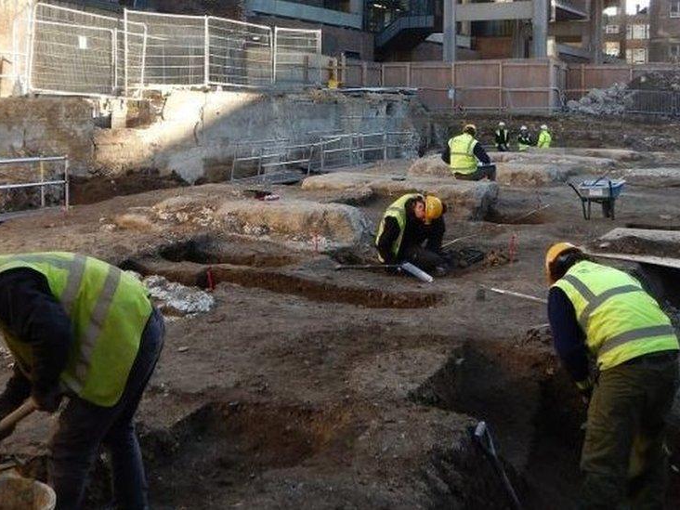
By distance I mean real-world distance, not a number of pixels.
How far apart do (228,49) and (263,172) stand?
2761mm

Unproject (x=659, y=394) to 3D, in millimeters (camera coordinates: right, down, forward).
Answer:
(1747, 763, 5362)

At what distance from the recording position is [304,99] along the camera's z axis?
23.0 meters

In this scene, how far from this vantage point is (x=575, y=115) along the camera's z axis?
35.1 m

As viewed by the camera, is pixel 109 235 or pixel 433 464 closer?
pixel 433 464

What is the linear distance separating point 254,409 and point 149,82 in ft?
45.8

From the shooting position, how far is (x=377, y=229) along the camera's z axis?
12782 millimetres

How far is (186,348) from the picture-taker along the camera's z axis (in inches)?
298

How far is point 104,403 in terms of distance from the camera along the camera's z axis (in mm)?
4125

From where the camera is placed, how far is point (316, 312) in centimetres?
881

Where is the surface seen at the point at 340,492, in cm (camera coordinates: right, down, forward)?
(0, 120, 490)

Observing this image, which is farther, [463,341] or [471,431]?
[463,341]

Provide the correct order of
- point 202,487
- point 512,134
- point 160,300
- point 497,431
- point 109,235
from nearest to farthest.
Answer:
point 202,487 < point 497,431 < point 160,300 < point 109,235 < point 512,134

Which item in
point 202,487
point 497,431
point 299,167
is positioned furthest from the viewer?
point 299,167

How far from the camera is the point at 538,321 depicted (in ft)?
27.5

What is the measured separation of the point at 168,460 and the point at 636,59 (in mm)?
71846

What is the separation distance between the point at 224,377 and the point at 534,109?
3095cm

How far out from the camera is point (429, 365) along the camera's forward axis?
6.98 m

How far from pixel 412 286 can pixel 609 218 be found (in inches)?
222

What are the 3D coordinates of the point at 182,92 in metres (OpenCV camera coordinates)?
(-3.02, -3.12, 18.54)

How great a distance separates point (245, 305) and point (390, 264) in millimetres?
2153

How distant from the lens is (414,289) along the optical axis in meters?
9.82
